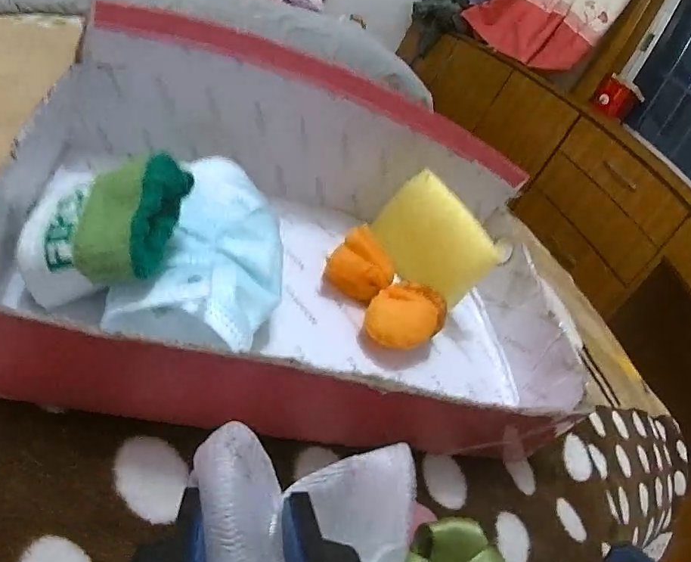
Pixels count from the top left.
### How much depth separates the point at (426, 418) from the point at (534, 178), in cm?
That's about 137.9 cm.

### How much depth separates the point at (238, 0) from the point at (429, 45), in cm?
That's about 122.3 cm.

### How much depth separates the point at (531, 435) from the point at (572, 212), in cm?
That's about 120.6 cm.

### From where this photo was taken, how far away is the point at (369, 297), in cm?
Approximately 23.9 cm.

